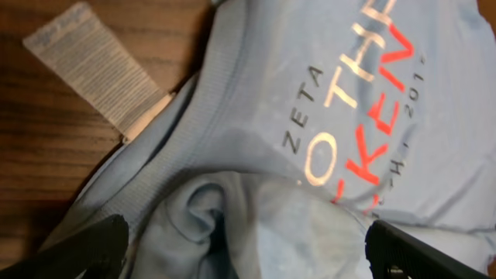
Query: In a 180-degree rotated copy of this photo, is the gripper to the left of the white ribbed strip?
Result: Yes.
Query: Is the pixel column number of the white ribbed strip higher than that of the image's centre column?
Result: No.
